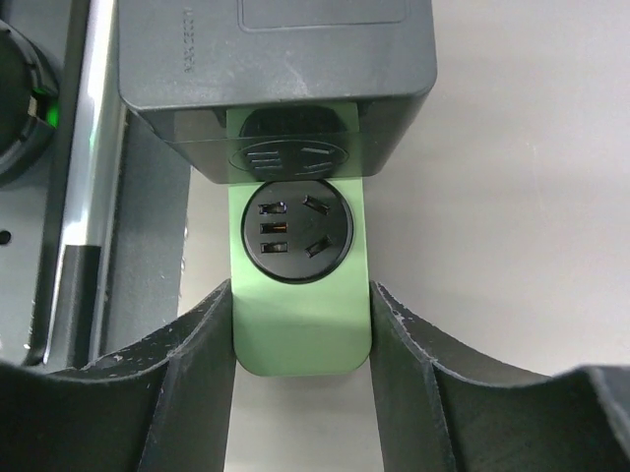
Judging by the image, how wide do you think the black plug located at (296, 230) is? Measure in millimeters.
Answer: 36 mm
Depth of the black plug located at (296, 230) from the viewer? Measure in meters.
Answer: 0.126 m
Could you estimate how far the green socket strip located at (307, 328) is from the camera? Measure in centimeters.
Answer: 12.9 cm
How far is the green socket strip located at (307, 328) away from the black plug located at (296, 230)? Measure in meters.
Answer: 0.033 m
